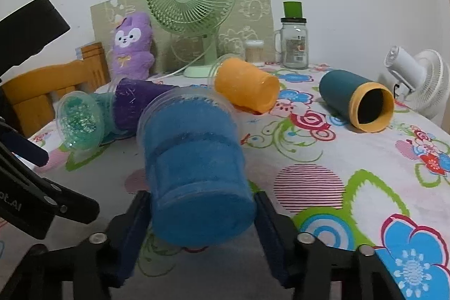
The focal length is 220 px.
Q: Depth estimate for the floral cloth located at (x=296, y=159), please. Give it in cm. Just the number.
A: 18.0
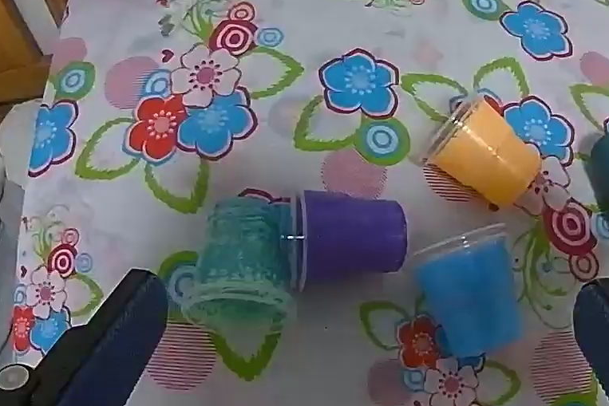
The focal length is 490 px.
Q: Depth estimate for the purple cup located at (x=338, y=238), please. Give it in cm. Just the number.
A: 31.3
